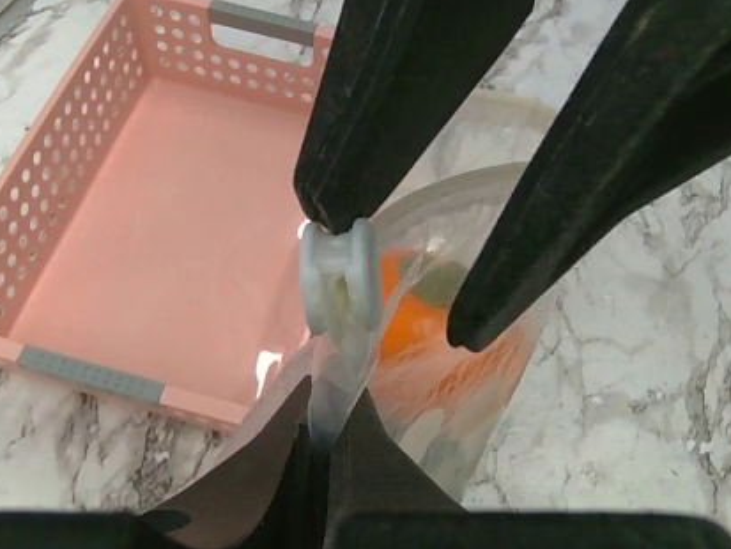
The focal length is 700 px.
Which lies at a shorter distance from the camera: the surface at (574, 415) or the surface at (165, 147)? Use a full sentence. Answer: Between the surface at (574, 415) and the surface at (165, 147), the one closer to the camera is the surface at (574, 415).
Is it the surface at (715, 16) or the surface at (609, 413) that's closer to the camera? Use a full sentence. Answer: Between the surface at (715, 16) and the surface at (609, 413), the one closer to the camera is the surface at (715, 16).
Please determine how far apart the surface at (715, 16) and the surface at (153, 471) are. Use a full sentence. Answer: The surface at (153, 471) lies at a distance from the surface at (715, 16) of about 415 millimeters.
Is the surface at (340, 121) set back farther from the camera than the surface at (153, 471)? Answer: Nope.
